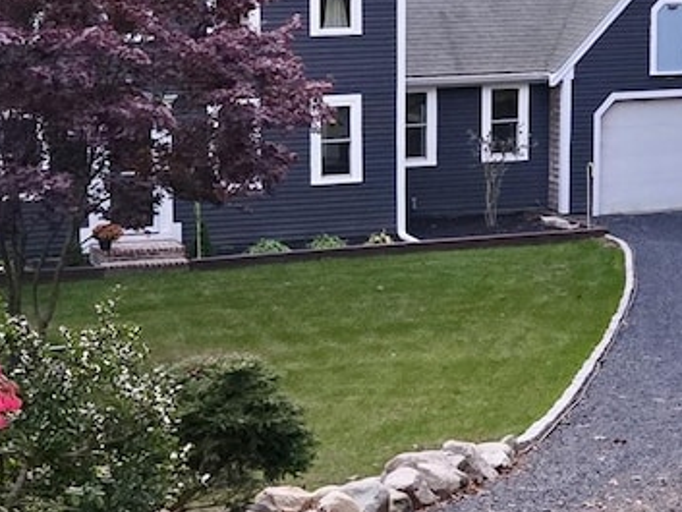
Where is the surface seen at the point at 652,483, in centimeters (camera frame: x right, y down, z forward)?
(229, 168, 1107)

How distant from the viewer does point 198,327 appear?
17.9m

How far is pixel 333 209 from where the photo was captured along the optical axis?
23524 millimetres

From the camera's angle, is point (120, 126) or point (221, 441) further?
point (120, 126)

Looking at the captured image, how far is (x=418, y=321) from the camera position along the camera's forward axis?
58.8 ft

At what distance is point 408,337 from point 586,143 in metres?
9.61

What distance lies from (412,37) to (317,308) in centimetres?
804

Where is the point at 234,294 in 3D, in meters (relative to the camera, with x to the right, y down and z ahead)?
(-1.39, 0.51, 19.45)

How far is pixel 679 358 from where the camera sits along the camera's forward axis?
15760mm

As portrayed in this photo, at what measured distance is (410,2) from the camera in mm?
25891

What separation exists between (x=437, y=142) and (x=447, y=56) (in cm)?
144

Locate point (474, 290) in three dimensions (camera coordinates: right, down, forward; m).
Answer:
(1.74, 0.45, 19.49)

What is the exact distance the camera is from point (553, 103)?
2579cm

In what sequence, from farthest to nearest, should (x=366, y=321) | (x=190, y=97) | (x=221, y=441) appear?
(x=366, y=321)
(x=190, y=97)
(x=221, y=441)

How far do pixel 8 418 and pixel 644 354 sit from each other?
944 centimetres

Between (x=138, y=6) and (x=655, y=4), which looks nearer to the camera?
(x=138, y=6)

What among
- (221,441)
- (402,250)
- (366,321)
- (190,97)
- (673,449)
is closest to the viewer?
(221,441)

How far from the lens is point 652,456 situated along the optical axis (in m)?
11.9

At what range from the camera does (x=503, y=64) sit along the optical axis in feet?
83.2

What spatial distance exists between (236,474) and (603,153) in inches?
658

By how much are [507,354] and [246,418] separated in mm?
6608

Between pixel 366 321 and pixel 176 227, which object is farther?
pixel 176 227

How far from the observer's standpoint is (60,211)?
14.2m
